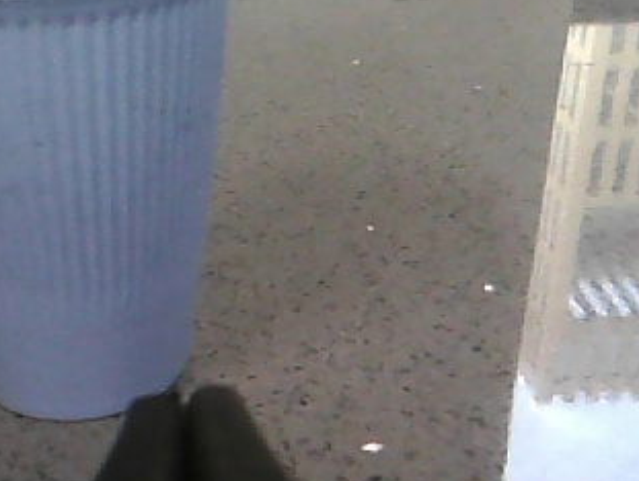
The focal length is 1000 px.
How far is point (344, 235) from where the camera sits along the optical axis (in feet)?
1.05

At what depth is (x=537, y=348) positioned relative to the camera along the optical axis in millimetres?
271

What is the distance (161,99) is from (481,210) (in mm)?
166

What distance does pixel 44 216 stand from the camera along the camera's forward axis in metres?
0.20

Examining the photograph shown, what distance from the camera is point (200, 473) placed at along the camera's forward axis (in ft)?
0.31

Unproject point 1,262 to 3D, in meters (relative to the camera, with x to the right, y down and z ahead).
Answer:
(-0.067, 0.005, 0.206)

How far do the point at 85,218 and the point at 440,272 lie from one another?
0.429 ft

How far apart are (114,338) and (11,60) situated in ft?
0.23

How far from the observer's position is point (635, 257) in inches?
12.40

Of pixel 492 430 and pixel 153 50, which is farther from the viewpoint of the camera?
pixel 492 430

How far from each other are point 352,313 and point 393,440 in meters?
0.05

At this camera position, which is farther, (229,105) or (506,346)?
(229,105)

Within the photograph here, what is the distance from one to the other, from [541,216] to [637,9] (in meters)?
0.25

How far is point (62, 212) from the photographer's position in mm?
199

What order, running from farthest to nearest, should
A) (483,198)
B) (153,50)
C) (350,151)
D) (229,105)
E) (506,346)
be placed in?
1. (229,105)
2. (350,151)
3. (483,198)
4. (506,346)
5. (153,50)

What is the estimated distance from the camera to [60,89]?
184mm

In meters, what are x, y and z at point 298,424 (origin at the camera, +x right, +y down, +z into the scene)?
(-0.005, 0.043, 0.238)

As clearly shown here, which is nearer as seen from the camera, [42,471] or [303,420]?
[42,471]

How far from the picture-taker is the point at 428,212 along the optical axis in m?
0.34

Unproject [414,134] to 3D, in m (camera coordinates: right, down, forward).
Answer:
(0.036, -0.041, 0.393)

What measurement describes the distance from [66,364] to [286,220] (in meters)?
0.12

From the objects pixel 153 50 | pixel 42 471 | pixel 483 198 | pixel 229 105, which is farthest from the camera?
pixel 229 105

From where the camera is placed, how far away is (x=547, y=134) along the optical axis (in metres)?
0.40
